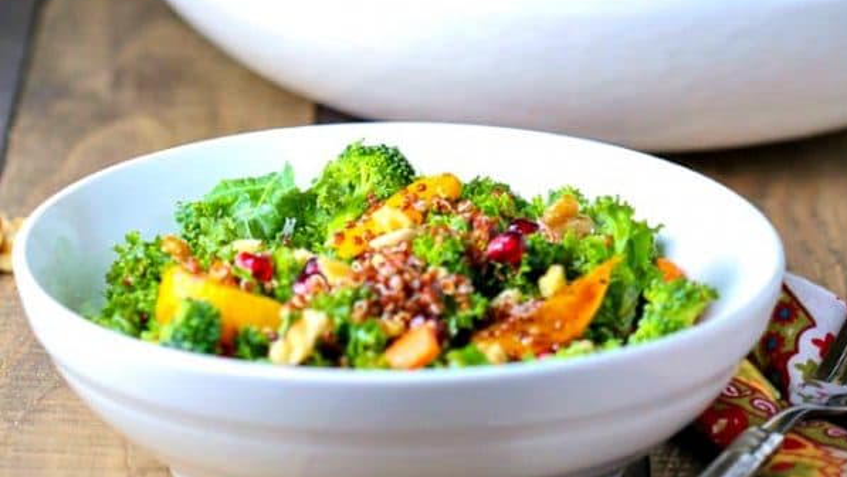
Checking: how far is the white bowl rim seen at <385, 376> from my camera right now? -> About 76 cm from the camera.
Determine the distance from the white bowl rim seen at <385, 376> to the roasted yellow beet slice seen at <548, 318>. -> About 6 cm.
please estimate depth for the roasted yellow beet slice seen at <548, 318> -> Roughly 80 cm from the viewpoint.
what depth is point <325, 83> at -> 100 cm or so.
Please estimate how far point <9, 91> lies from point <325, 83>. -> That's roughly 12 cm.
